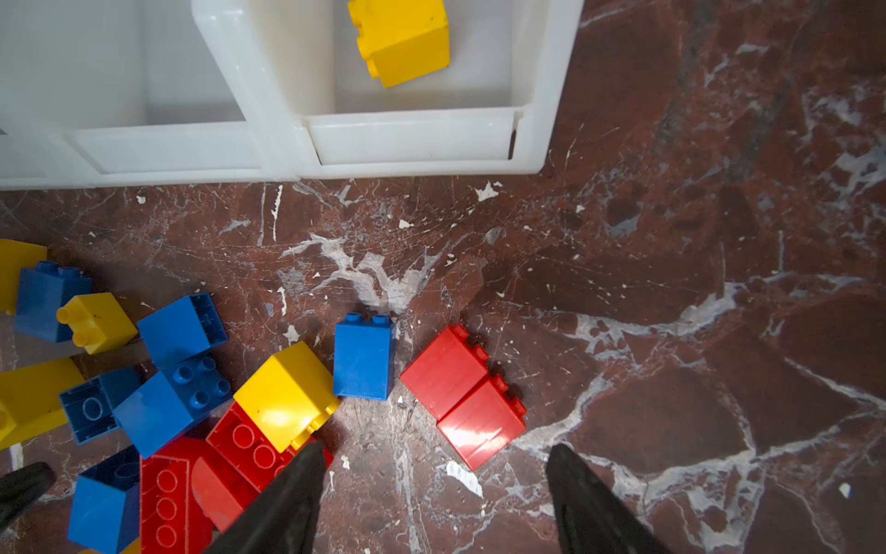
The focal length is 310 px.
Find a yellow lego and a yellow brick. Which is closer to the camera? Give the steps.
Yellow lego: at (404, 27), depth ≈ 14.2 cm
Yellow brick: at (93, 314), depth ≈ 19.0 cm
Compare the depths: 14.2 < 19.0
Closer: yellow lego
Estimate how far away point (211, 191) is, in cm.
19.4
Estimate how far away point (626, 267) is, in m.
0.172
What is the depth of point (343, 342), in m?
0.175
